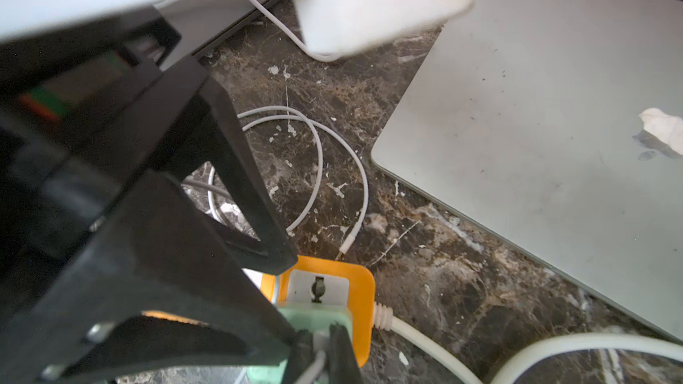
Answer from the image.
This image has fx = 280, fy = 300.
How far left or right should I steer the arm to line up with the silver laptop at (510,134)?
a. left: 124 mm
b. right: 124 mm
b. right: 124 mm

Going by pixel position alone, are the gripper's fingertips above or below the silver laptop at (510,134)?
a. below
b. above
a. below

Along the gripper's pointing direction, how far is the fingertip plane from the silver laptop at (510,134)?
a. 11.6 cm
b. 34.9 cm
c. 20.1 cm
a. 11.6 cm

